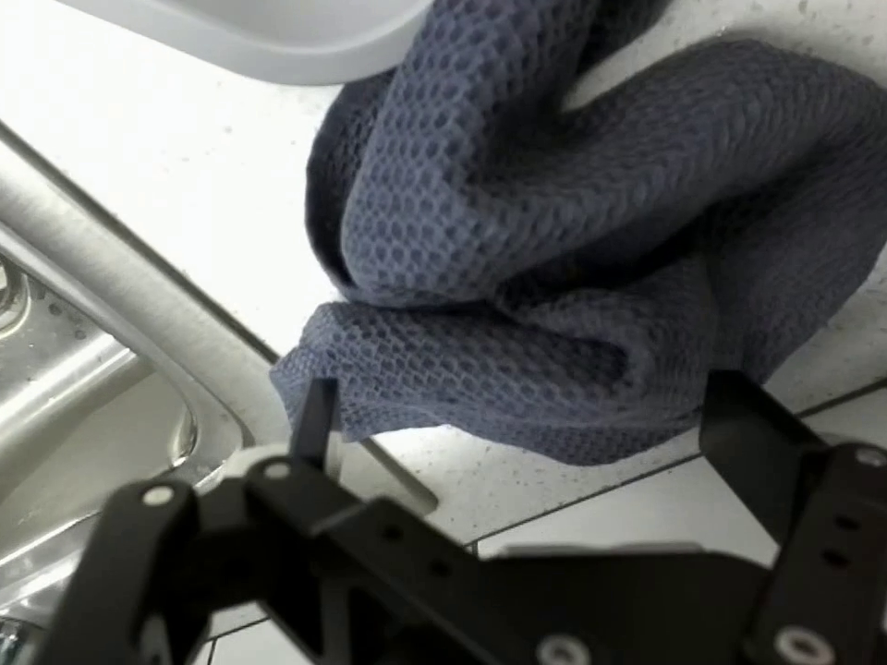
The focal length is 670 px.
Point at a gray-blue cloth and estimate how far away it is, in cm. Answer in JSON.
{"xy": [510, 315], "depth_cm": 17.9}
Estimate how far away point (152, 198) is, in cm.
22.9
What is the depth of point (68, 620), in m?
0.082
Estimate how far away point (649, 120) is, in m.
0.163
